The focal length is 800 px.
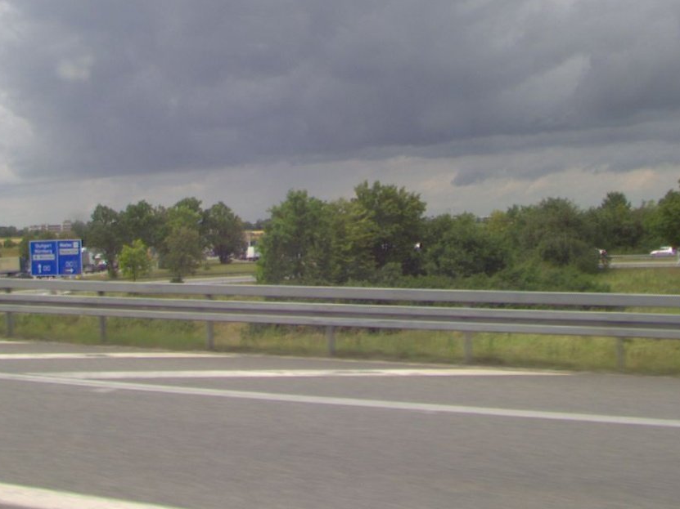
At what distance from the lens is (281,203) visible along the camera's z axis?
216 feet

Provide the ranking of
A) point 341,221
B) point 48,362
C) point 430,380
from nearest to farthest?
point 430,380
point 48,362
point 341,221

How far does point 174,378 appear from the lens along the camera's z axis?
9.20m

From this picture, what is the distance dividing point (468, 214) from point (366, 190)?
29.7 feet

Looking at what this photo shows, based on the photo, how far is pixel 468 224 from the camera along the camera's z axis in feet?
219

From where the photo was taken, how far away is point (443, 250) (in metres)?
67.8

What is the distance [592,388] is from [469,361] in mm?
2463

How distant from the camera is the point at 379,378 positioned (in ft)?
31.4

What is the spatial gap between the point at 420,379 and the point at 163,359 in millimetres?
3634

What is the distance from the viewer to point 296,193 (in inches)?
2488

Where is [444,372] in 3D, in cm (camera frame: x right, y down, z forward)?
(129, 142, 1033)

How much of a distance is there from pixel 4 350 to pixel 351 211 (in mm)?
50469

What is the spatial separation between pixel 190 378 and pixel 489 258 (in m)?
57.4

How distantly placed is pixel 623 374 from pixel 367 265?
1986 inches

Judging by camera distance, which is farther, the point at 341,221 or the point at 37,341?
the point at 341,221

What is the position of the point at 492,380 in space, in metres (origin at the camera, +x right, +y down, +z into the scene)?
(1.76, 1.42, 9.67)

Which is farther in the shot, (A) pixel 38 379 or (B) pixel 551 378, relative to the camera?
(B) pixel 551 378

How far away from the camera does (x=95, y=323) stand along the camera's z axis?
45.9ft

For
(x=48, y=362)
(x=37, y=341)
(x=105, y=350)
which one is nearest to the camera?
(x=48, y=362)

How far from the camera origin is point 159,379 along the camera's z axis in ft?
29.9

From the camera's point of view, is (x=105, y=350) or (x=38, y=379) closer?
(x=38, y=379)

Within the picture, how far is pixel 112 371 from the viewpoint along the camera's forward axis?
31.8 feet

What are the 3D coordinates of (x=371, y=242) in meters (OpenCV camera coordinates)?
(2.46, -1.00, 66.84)
